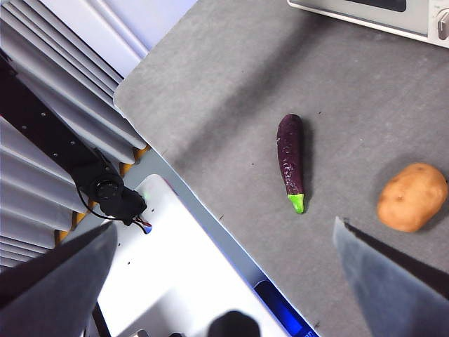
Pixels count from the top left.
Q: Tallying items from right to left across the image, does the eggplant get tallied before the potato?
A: No.
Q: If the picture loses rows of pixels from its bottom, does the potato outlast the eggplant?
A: No.
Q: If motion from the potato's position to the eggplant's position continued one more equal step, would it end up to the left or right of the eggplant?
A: Left.
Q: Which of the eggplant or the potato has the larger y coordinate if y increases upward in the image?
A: The eggplant.
